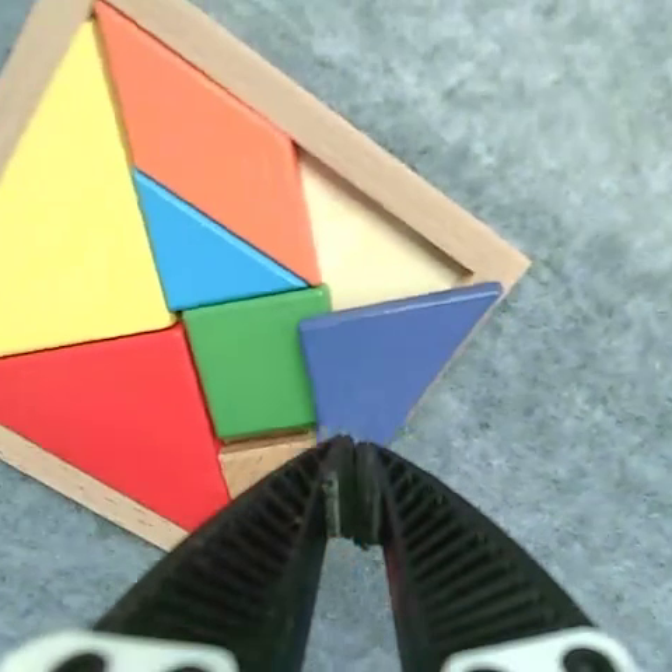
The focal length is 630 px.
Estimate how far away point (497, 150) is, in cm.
15.0
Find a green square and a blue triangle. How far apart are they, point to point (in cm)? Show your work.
Green square: pixel (245, 342), depth: about 15.4 cm
Blue triangle: pixel (207, 266), depth: about 14.9 cm
Gap across the image: about 1.9 cm
Depth gap = 15.4 - 14.9 = 0.5 cm
Total distance = sqrt(gap across the image^2 + depth gap^2) = sqrt(1.9^2 + 0.5^2) = 2.0 cm
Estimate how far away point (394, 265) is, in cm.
15.5
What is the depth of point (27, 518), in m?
0.18
